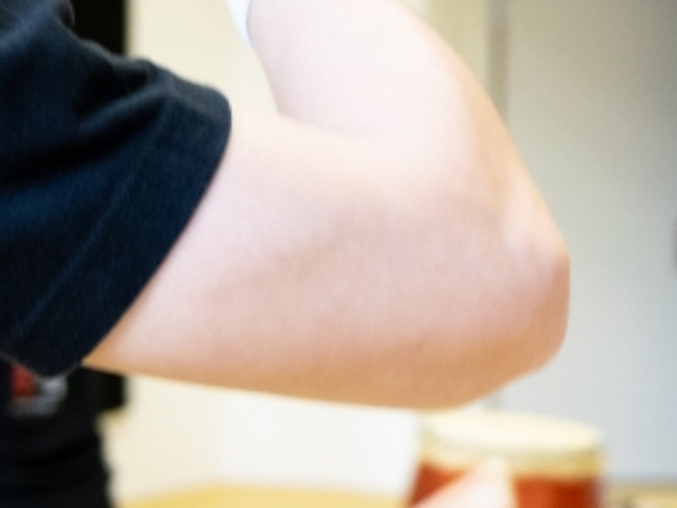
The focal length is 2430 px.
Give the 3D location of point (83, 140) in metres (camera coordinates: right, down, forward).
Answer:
(-0.08, -0.04, 0.85)

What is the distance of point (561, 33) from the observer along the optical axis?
9045 mm

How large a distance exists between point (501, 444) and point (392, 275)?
15.8 feet

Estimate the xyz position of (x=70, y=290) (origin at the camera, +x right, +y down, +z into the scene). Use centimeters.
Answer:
(-9, 1, 86)

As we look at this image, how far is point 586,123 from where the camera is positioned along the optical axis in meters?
9.09

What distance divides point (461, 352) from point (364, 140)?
0.08m

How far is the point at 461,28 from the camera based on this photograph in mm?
8928

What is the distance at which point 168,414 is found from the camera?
882 cm

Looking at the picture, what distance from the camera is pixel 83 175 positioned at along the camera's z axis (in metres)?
0.85

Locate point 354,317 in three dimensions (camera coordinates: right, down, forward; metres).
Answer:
(0.01, 0.02, 0.86)

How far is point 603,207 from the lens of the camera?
9156 mm

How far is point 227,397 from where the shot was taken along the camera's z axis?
8.81 metres

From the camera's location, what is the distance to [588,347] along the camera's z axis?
916cm

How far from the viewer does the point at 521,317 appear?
881 mm
